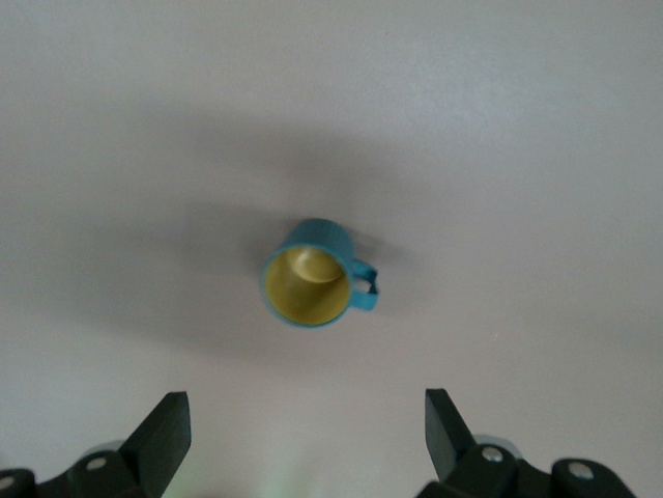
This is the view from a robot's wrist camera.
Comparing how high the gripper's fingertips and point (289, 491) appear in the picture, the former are higher.
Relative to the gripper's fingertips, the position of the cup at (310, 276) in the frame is higher.
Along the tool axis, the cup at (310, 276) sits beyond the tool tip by 11.1 inches.
